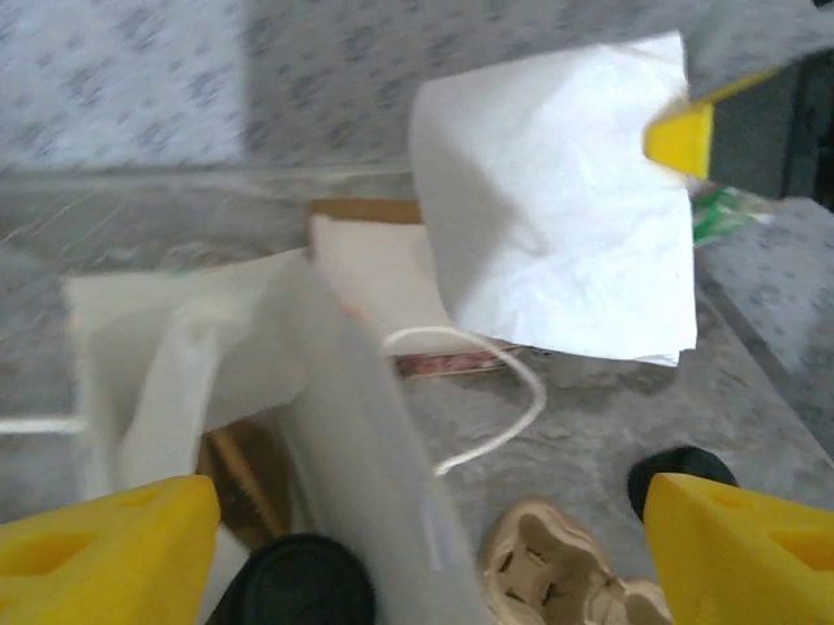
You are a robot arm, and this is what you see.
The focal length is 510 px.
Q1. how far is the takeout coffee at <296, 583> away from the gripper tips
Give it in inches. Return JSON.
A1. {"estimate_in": 9.7}

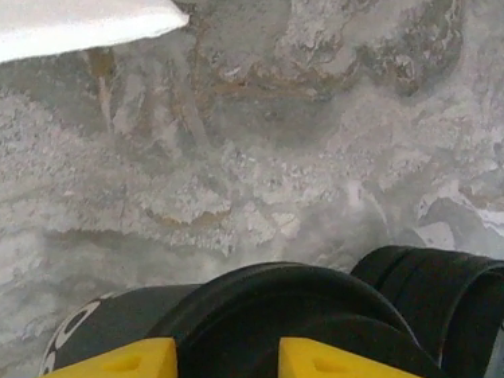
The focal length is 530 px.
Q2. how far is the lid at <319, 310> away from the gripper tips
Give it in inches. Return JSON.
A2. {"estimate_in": 1.0}

